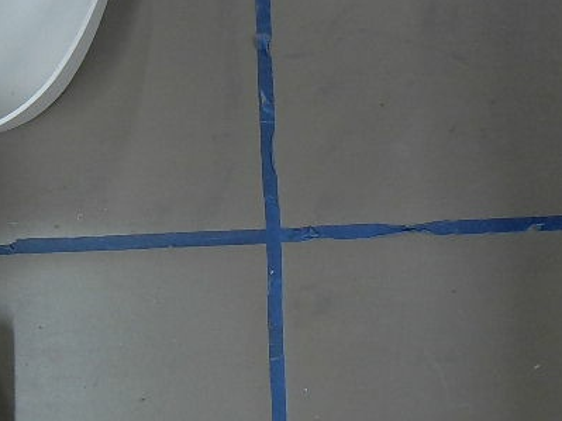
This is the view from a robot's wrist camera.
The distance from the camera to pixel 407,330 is 45.5 centimeters.
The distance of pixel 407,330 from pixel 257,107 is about 18.3 centimeters.
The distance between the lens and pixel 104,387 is 43.8 centimeters.
